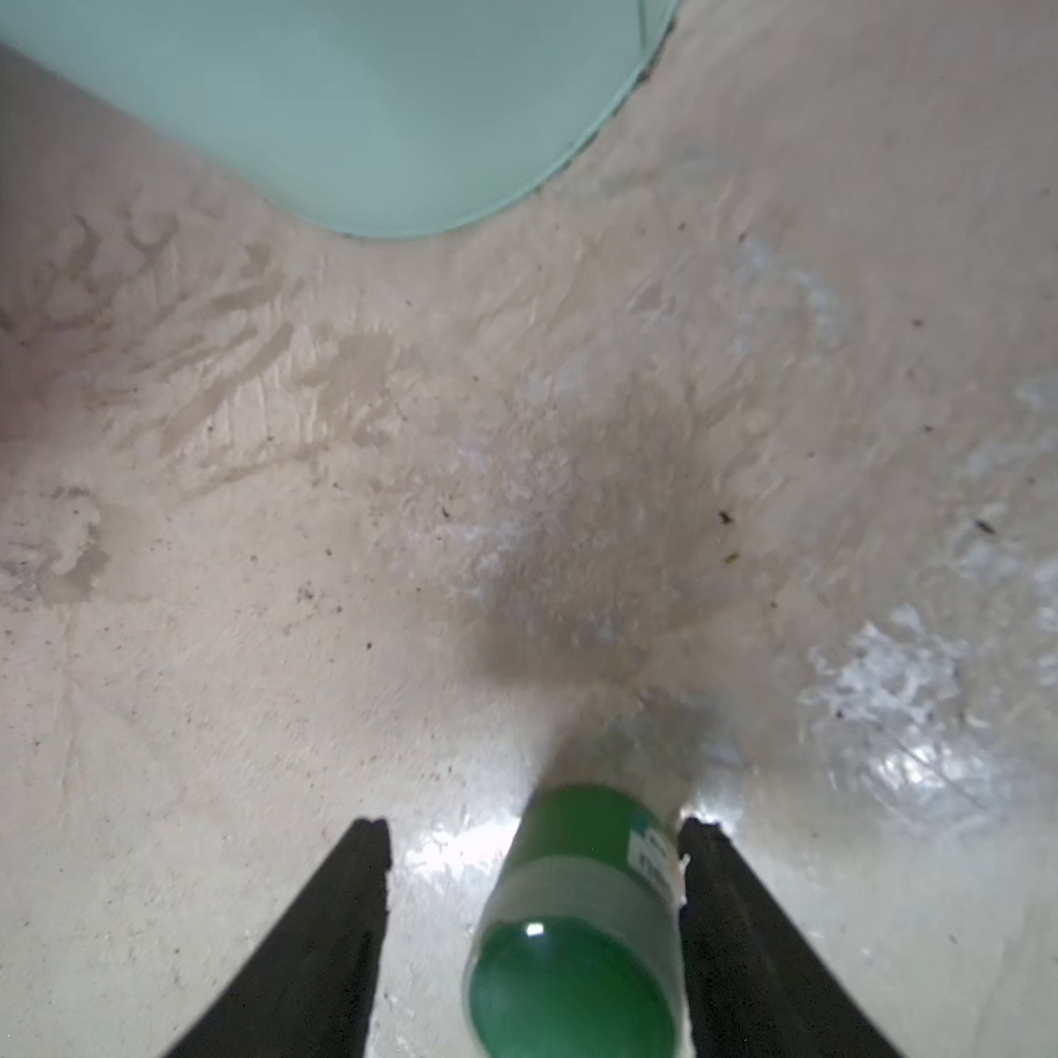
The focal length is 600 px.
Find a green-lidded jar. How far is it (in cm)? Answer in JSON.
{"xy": [574, 972], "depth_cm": 8.5}
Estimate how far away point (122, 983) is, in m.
0.16
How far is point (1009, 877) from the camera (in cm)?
10.4
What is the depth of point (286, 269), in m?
0.12
